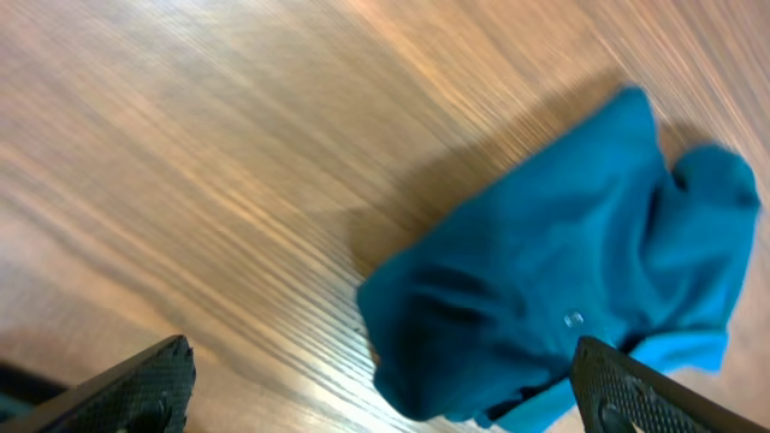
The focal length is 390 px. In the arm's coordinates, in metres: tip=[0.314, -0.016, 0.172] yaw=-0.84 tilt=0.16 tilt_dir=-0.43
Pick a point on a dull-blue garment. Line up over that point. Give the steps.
Dull-blue garment: pixel (594, 248)
Where the gripper would land: (345, 162)
Offset right in the image ≈ 0.167 m
Offset up in the image ≈ -0.053 m
Image right, in the arm's axes = (cos(yaw), sin(yaw)) = (cos(-0.84), sin(-0.84)) = (0.667, -0.745)
Image up, in the arm's axes = (-sin(yaw), cos(yaw)) = (0.745, 0.667)
Move = offset right × image right + offset up × image up = 0.167 × (0.667, -0.745) + (-0.053) × (0.745, 0.667) = (0.072, -0.160) m
Goal = tip + move = (0.314, -0.016) + (0.072, -0.160) = (0.386, -0.176) m
Distance to move = √(0.072² + (-0.160)²) = 0.175 m
Lined up before the move (within 0.02 m)? 0.175 ≥ 0.02, so no
